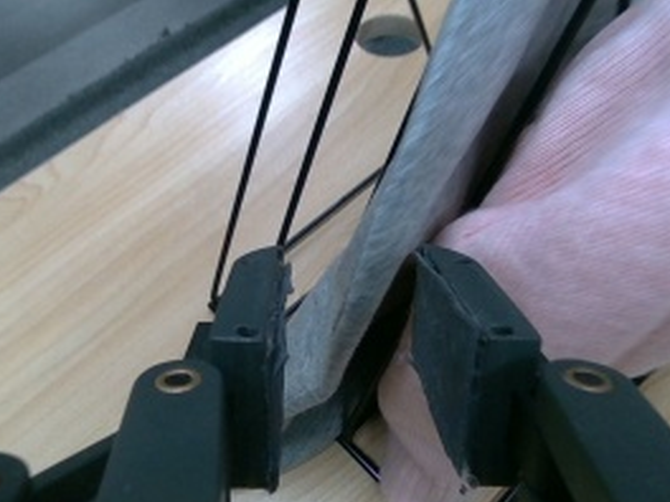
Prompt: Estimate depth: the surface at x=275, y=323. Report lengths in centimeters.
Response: 8.4

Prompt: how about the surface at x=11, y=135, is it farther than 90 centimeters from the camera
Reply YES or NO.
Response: YES.

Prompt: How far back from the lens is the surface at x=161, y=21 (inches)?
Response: 55.3

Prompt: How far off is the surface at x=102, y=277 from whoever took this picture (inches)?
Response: 11.4

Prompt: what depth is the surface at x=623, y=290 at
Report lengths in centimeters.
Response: 10.5

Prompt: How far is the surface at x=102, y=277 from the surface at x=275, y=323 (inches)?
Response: 9.3

